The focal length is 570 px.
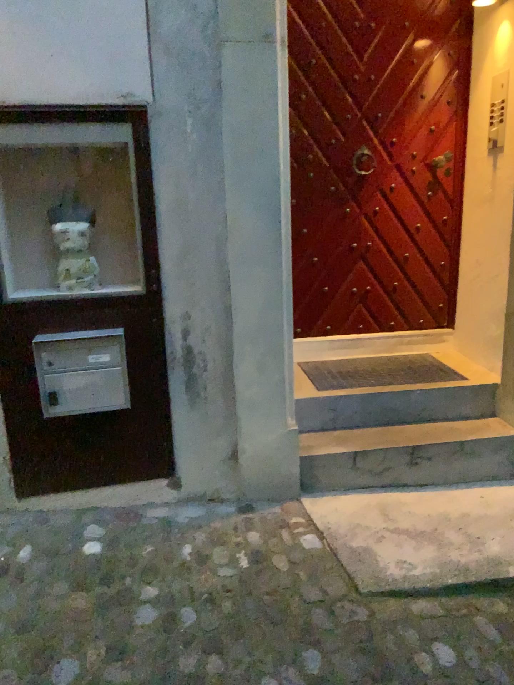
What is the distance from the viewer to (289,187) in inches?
123

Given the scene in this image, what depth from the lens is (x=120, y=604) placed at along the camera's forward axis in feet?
5.96

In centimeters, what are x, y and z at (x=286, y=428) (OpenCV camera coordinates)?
(13, 41, 248)

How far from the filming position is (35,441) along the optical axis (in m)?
2.27

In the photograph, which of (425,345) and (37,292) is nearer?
(37,292)

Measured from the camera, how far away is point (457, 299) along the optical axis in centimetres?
328

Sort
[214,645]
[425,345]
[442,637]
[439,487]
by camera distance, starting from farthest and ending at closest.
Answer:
[425,345] → [439,487] → [442,637] → [214,645]

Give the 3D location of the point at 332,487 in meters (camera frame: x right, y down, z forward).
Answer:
(0.35, 0.69, 2.58)

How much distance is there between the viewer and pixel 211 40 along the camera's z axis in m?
2.08

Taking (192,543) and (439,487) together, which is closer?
(192,543)

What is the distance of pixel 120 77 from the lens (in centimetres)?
204

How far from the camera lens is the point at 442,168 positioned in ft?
10.7

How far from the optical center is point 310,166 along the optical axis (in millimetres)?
3164

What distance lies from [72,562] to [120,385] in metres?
0.66

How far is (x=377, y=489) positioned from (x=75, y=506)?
1.33 meters

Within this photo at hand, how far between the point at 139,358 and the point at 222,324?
0.36 metres

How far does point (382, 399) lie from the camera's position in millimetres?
2826

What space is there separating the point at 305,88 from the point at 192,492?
2.17 metres

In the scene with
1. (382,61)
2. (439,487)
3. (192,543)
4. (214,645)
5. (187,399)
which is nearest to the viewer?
(214,645)

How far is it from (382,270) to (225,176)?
1.47 m

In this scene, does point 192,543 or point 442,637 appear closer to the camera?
point 442,637

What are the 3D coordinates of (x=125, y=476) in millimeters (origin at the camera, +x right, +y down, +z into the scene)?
(-547, 594, 2385)

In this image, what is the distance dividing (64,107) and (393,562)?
2.04m
